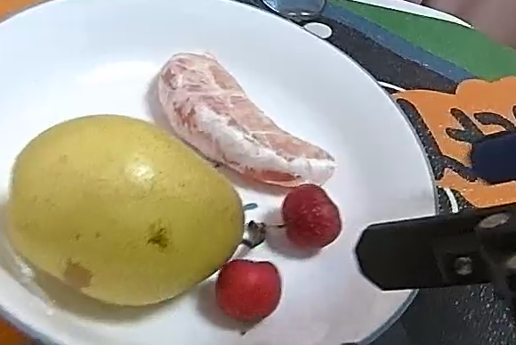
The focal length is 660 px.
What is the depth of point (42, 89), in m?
0.284
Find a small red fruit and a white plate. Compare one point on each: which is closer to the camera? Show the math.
Small red fruit: at (248, 285), depth ≈ 22.9 cm
White plate: at (90, 52), depth ≈ 30.1 cm
Compare the depths: 22.9 < 30.1
Answer: small red fruit
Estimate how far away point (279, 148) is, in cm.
28.0
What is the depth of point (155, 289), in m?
0.215
